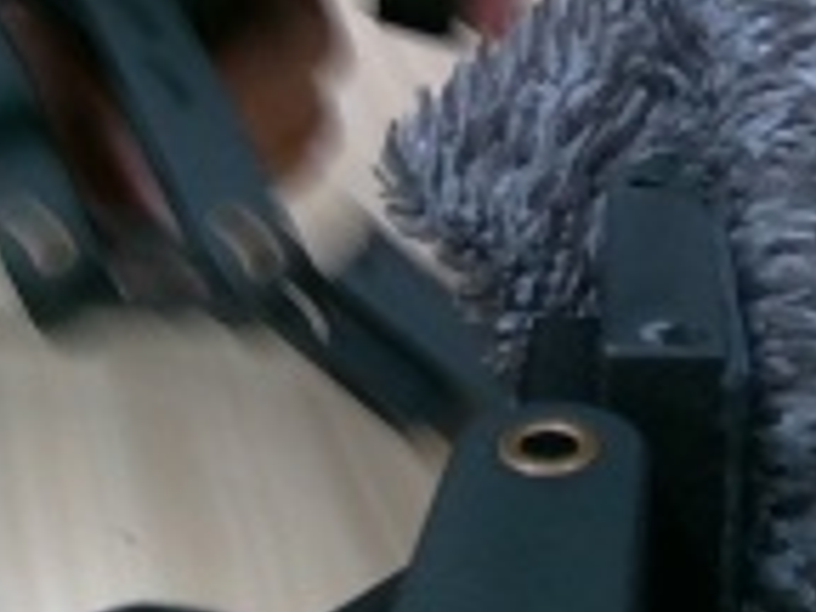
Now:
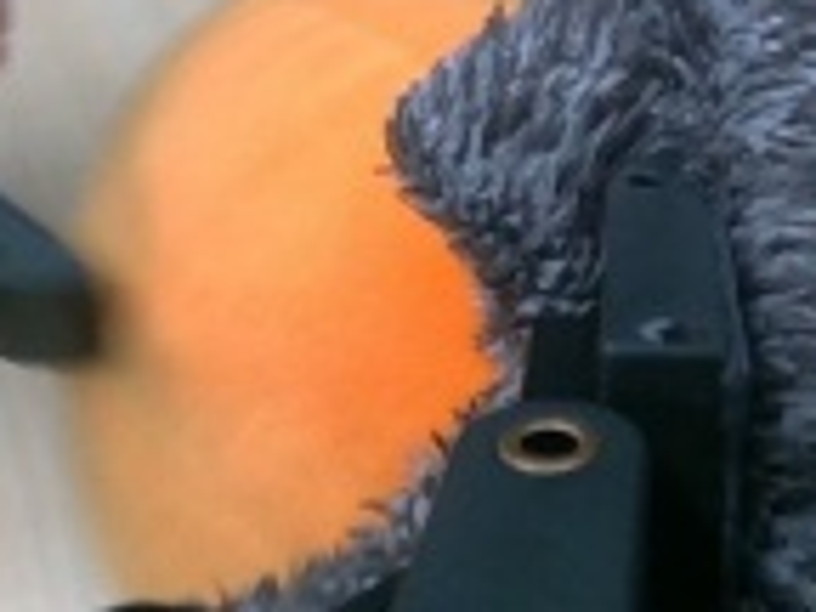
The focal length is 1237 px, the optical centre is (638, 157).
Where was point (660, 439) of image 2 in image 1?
on the gripper
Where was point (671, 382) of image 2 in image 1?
on the gripper
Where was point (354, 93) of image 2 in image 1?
hidden
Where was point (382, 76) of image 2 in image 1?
hidden
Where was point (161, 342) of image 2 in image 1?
hidden
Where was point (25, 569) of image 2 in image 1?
out of view
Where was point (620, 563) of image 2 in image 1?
on the gripper
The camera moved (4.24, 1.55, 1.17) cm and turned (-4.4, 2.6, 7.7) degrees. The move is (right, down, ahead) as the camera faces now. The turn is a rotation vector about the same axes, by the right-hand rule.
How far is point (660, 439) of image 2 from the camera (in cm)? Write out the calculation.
Match in image 1: it moves with the camera, so can't triangulate
Estimated depth ≈ 7.4 cm
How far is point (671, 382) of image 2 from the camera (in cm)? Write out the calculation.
Match in image 1: it moves with the camera, so can't triangulate
Estimated depth ≈ 7.3 cm
